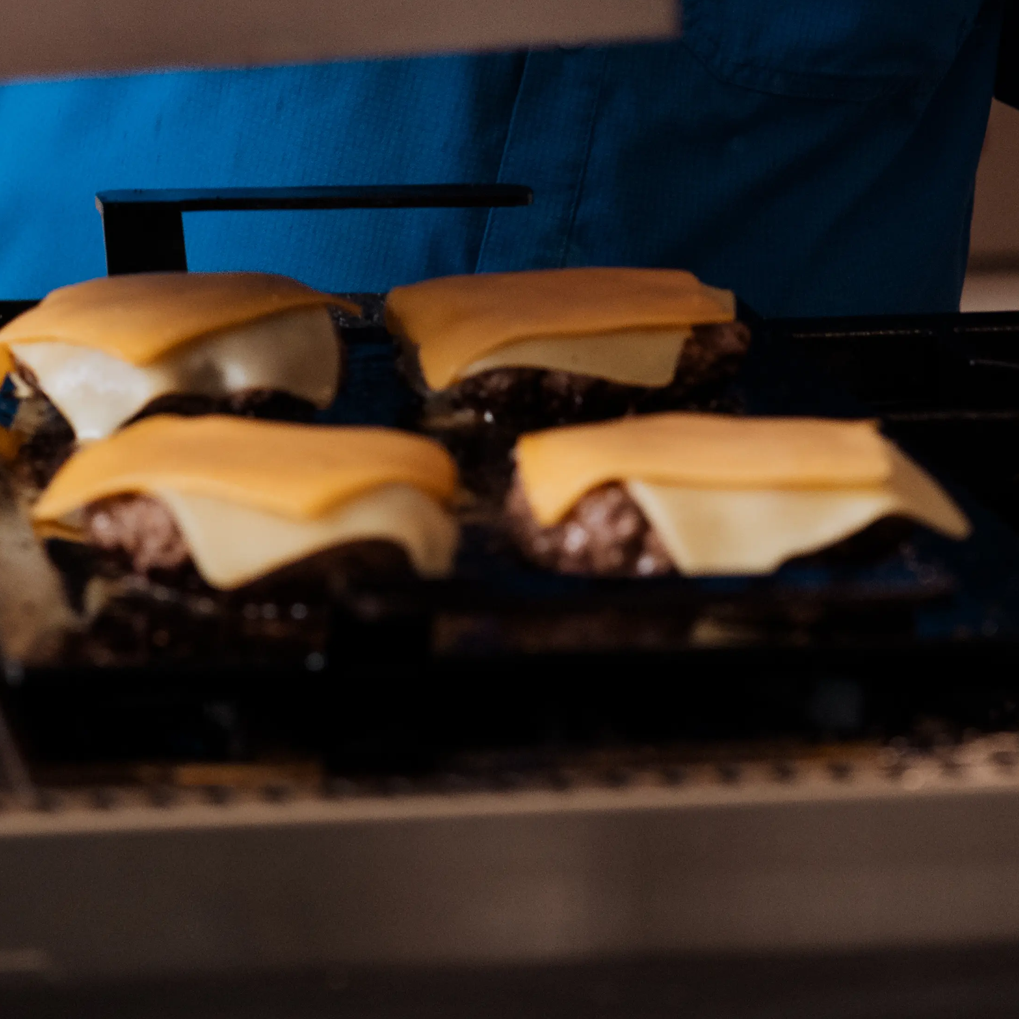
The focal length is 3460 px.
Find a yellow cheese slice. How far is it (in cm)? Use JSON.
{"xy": [249, 464], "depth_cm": 81.1}
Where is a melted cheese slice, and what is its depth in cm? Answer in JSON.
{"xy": [734, 482], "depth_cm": 81.8}
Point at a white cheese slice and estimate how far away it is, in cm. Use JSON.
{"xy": [785, 519], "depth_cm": 82.0}
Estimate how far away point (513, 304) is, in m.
0.974
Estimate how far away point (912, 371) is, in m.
1.086
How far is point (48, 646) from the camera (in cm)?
77.7
